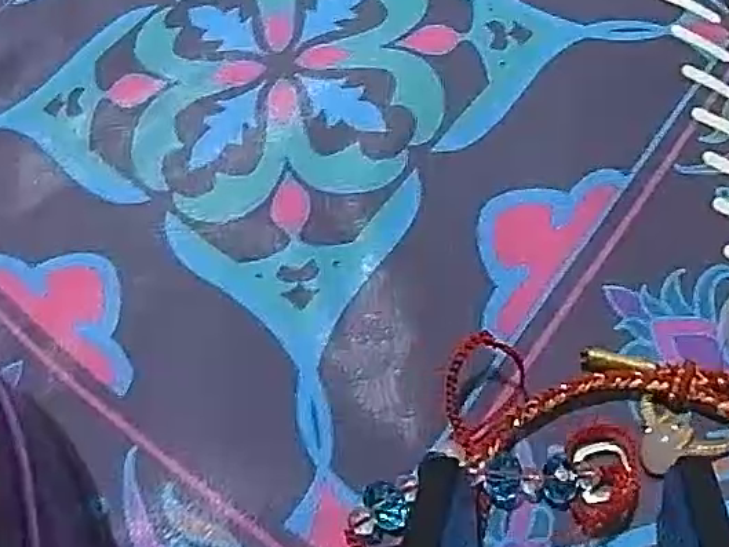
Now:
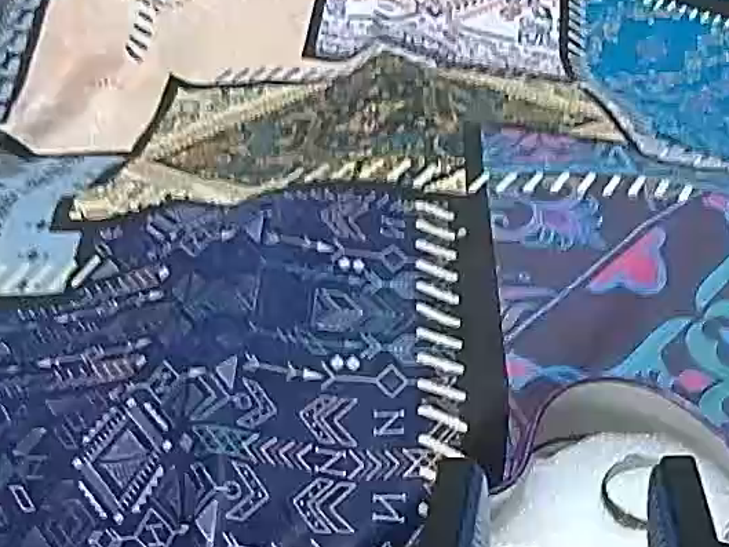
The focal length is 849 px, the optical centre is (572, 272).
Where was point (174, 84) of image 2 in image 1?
out of view
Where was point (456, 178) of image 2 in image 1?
out of view
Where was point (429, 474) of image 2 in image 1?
out of view
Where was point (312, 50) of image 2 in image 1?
out of view
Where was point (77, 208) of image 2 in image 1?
out of view
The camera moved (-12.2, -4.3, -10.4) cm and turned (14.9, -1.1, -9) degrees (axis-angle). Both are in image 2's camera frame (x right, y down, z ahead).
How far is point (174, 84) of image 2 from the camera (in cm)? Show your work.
Same point in image 1: out of view, so can't triangulate
Depth ~ 43.0 cm
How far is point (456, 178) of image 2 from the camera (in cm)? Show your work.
Same point in image 1: out of view, so can't triangulate
Depth ~ 31.6 cm
